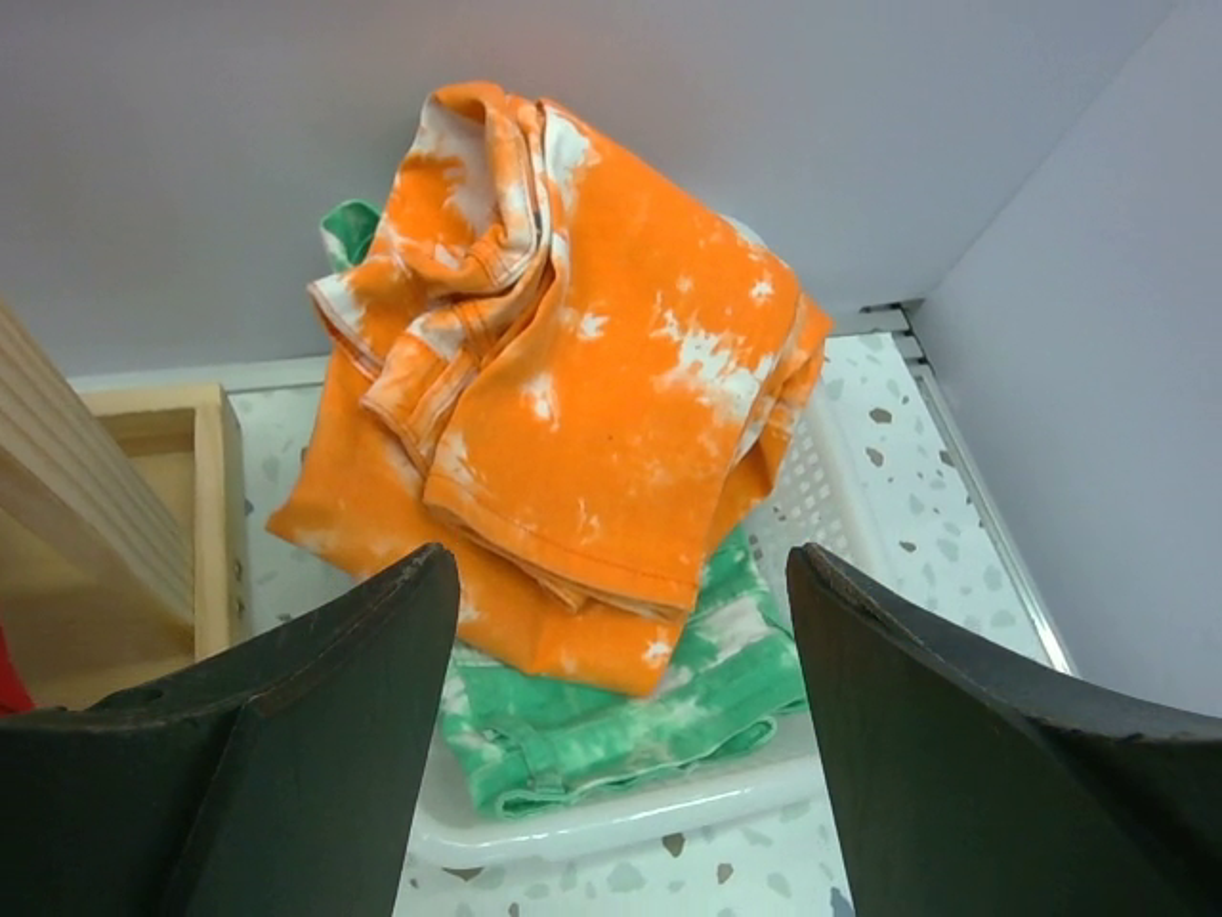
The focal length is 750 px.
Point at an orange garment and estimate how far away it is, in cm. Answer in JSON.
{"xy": [587, 358], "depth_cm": 38.5}
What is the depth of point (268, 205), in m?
0.406
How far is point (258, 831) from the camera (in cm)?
7.1
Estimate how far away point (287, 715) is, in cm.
7.7
